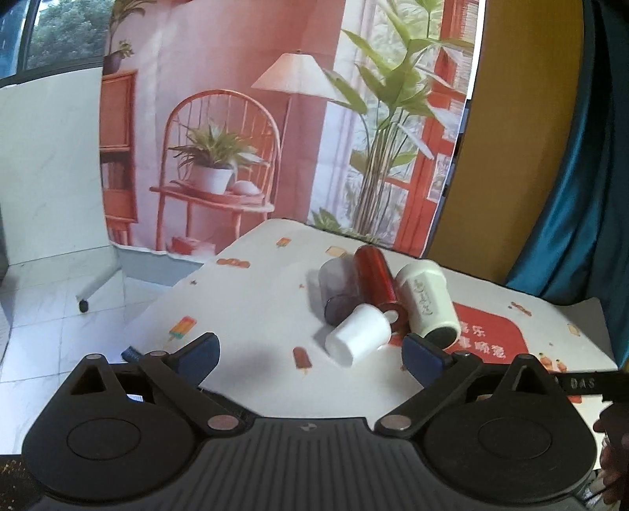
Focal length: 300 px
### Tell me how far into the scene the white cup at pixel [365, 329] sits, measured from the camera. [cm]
~35.4 centimeters.

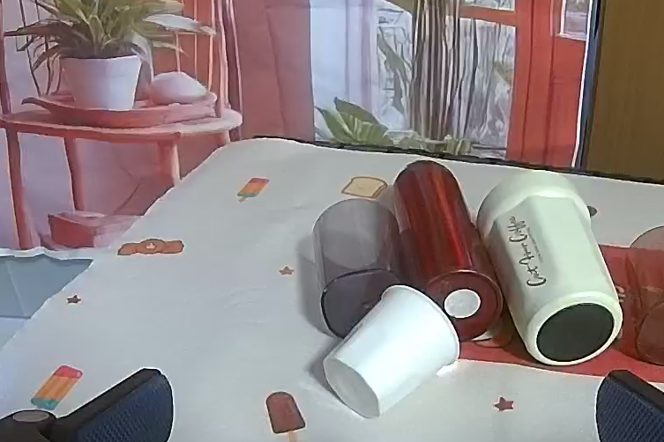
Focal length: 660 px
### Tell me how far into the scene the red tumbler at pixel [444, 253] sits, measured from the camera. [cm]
~47.5 centimeters.

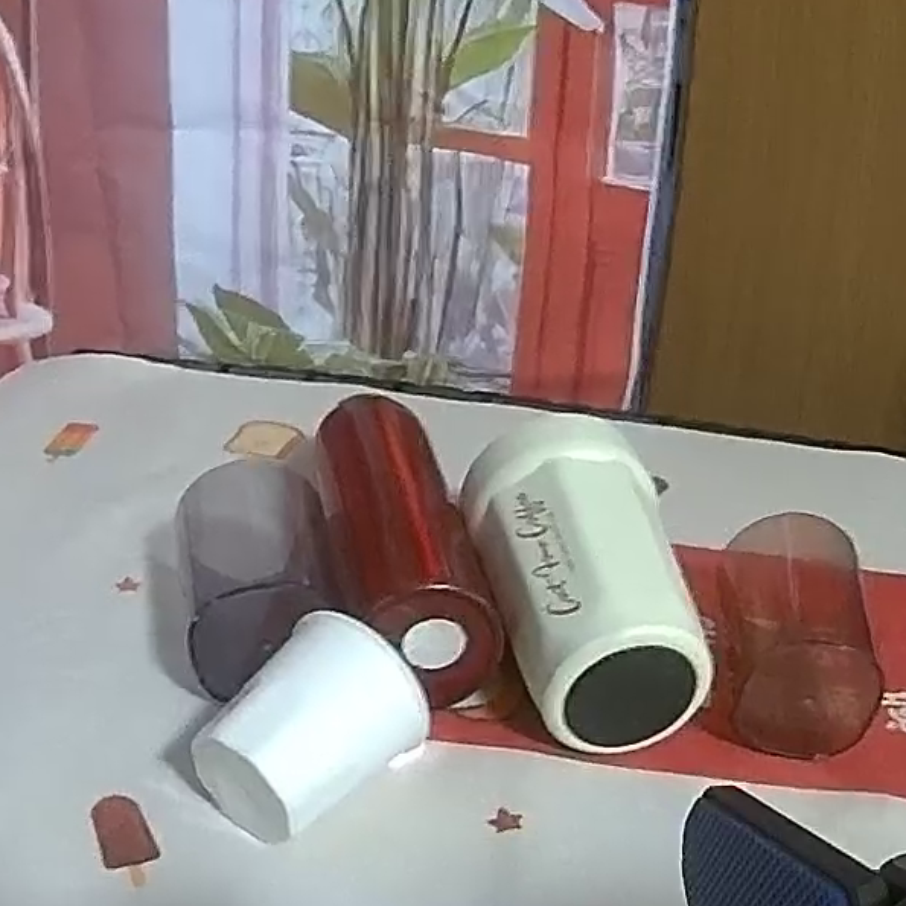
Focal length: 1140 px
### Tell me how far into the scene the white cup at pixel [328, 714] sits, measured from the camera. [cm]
~39.1 centimeters.

